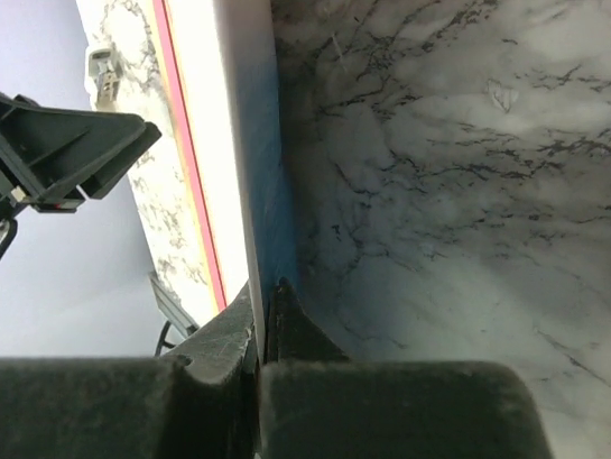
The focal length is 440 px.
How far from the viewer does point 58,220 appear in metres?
0.667

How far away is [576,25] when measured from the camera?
0.113 meters

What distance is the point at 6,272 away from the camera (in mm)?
643

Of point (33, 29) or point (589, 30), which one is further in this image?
point (33, 29)

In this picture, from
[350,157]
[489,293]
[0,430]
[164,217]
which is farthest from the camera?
[164,217]

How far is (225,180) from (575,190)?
24.8 centimetres

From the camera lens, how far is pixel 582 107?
4.64 inches

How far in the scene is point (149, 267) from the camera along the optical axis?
0.764 meters

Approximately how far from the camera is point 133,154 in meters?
0.337

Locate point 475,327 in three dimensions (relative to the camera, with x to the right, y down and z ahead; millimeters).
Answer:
(67, 38, 174)

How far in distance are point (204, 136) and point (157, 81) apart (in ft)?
0.372

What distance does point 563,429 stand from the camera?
0.510 ft

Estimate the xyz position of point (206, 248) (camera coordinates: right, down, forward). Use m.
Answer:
(-0.086, 0.017, 0.381)

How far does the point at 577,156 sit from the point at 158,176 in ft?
1.505

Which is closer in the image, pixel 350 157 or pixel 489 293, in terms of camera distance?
pixel 489 293

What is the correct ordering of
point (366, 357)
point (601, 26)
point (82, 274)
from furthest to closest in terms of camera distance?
point (82, 274) > point (366, 357) > point (601, 26)

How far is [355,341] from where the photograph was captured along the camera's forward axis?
0.833ft

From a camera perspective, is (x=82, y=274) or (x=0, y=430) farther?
(x=82, y=274)

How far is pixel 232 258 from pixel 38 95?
458mm

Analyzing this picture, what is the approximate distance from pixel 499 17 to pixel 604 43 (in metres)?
0.030

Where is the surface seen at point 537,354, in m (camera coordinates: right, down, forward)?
(0.081, 0.043, 0.155)

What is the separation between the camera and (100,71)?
0.492 meters

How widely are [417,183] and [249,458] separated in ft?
0.428
